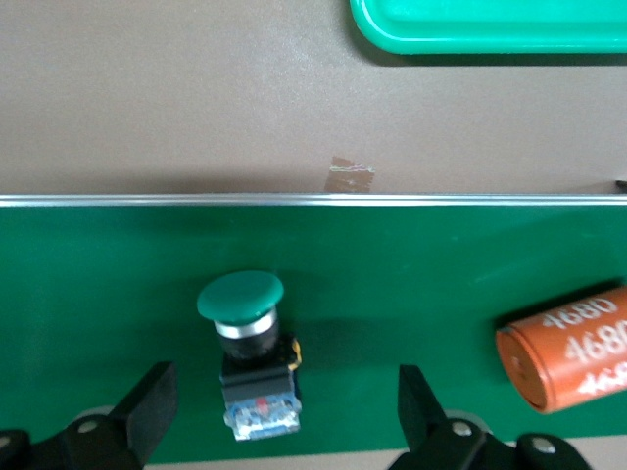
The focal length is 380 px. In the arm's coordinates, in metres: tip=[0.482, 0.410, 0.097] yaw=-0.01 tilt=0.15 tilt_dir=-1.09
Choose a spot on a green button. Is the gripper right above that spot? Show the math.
Green button: pixel (250, 352)
Going straight down, the gripper lands at: (290, 362)
Offset right in the picture ≈ -0.018 m
Offset up in the picture ≈ 0.005 m
Picture right, in the arm's axes = (cos(yaw), sin(yaw)) = (cos(-0.01), sin(-0.01)) = (1.000, -0.010)
Picture up, in the arm's axes = (-sin(yaw), cos(yaw)) = (0.010, 1.000)
Move = offset right · picture right + offset up · picture up = -0.018 · (1.000, -0.010) + 0.005 · (0.010, 1.000) = (-0.018, 0.005) m
Target = tip + move = (0.482, 0.410) + (-0.018, 0.005) = (0.464, 0.415) m
Length of the move = √((-0.018)² + 0.005²) = 0.019 m
Lined up (within 0.02 m)? 0.019 < 0.02, so yes
